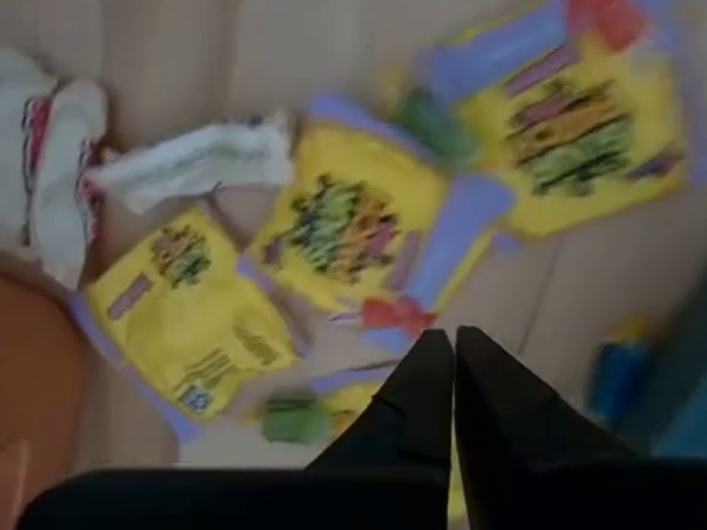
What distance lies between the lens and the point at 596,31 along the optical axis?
168mm

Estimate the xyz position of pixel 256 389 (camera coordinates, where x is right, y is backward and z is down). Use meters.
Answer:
(-0.042, -0.244, 0.055)

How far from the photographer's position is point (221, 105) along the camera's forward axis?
0.678ft

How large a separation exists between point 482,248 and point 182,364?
0.421 feet

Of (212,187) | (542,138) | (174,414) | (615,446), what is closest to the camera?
(615,446)

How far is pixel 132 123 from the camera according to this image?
215mm

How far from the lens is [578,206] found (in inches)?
7.51

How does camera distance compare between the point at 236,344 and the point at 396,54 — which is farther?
the point at 236,344

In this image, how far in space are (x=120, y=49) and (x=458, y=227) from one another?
0.141 meters

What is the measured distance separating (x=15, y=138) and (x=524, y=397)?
21.2 centimetres

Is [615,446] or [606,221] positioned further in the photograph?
[606,221]

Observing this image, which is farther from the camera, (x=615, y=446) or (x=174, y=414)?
(x=174, y=414)

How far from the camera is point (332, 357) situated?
23.2 centimetres

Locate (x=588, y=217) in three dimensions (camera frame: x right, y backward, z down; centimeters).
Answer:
(8.5, -19.3, -1.7)

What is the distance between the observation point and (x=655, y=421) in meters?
0.182

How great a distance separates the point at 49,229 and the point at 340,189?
11.7 cm

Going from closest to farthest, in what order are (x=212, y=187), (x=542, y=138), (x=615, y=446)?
(x=615, y=446) → (x=542, y=138) → (x=212, y=187)

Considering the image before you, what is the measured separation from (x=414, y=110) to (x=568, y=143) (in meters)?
0.054

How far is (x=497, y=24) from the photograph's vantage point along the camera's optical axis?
0.579ft

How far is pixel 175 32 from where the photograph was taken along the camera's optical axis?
201 millimetres

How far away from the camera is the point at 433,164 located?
19.2 cm

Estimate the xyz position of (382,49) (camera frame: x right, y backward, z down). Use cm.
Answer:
(1.0, -19.0, -7.5)

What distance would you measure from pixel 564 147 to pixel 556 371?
92mm
